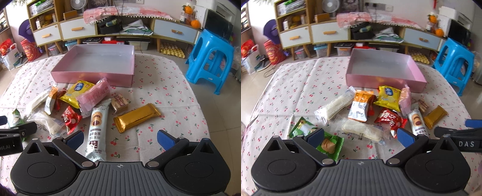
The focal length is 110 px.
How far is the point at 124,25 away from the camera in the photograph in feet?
2.939

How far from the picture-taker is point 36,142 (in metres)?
0.067

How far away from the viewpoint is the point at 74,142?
0.100m

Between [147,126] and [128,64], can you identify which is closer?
[147,126]

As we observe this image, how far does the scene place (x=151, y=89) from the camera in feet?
1.011

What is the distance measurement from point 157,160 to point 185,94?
0.299m

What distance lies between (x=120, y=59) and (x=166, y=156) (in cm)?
39.8

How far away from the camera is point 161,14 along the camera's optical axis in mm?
741

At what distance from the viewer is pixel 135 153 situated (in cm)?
20.5

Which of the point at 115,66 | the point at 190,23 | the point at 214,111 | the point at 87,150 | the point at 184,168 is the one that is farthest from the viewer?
the point at 190,23

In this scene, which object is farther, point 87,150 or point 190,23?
point 190,23

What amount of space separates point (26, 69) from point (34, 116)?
0.342 meters

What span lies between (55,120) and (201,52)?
0.959m

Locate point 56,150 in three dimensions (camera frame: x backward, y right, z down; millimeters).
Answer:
(-75, -52, 38)

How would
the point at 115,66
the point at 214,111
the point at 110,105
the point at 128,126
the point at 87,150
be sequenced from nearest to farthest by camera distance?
1. the point at 87,150
2. the point at 128,126
3. the point at 110,105
4. the point at 115,66
5. the point at 214,111

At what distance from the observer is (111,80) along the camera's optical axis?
0.967 feet

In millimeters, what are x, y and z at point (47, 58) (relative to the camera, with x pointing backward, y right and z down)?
(-434, -358, -223)

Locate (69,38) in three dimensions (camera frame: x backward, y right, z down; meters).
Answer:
(-0.931, -0.526, -0.671)

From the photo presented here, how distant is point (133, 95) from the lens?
0.296 meters

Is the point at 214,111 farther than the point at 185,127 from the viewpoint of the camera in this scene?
Yes

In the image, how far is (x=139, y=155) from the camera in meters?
0.202

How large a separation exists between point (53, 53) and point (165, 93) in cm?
136.4

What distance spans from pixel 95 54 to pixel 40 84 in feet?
0.815
